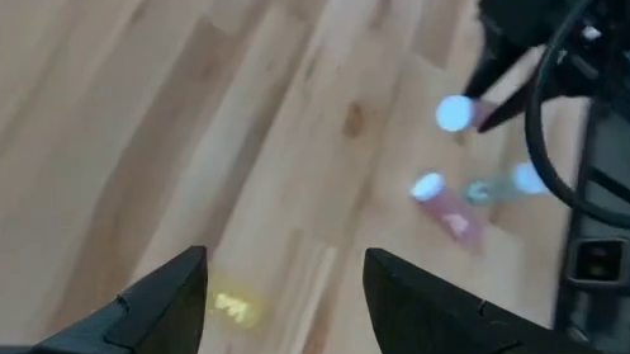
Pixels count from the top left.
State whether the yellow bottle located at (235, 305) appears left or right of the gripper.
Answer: The yellow bottle located at (235, 305)? left.
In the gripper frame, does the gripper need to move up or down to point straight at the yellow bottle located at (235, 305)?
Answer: You'd move down.
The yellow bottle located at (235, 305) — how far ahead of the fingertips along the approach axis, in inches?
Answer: Estimated 5.8 inches.
